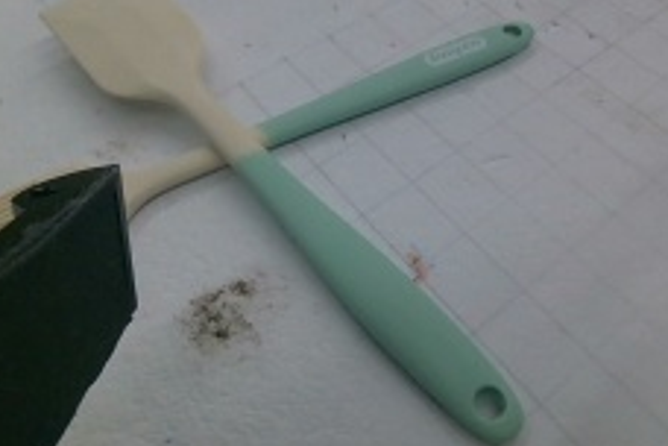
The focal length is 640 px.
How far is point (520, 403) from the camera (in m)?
0.156
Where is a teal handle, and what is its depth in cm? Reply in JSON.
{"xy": [405, 324], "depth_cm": 16.1}
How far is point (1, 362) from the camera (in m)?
0.063
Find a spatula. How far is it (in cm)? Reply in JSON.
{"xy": [121, 24], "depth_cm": 22.3}
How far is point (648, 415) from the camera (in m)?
0.153
